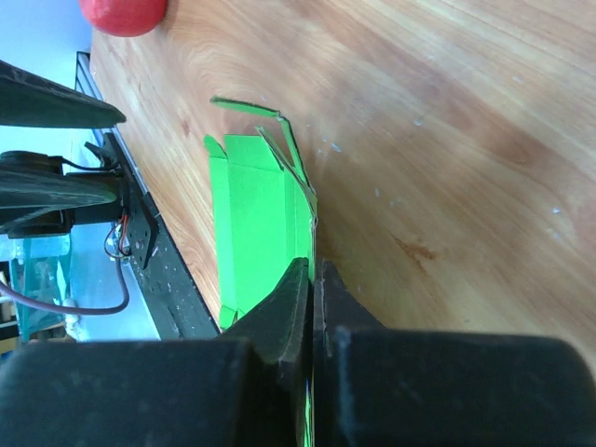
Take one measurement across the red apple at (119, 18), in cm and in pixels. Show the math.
Physical size: about 6.2 cm
Opposite edges: (87, 18), (161, 18)
Size in the image = 161 - 87 = 74 px
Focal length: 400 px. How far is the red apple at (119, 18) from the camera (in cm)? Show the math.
Distance = focal length * physical size / size in the image = 400 * 6.2 / 74 = 33.5 cm
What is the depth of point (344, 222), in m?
0.222
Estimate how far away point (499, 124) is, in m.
0.153
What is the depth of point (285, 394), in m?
0.050
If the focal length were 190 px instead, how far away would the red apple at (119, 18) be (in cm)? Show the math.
Distance = focal length * physical size / size in the image = 190 * 6.2 / 74 = 15.9 cm
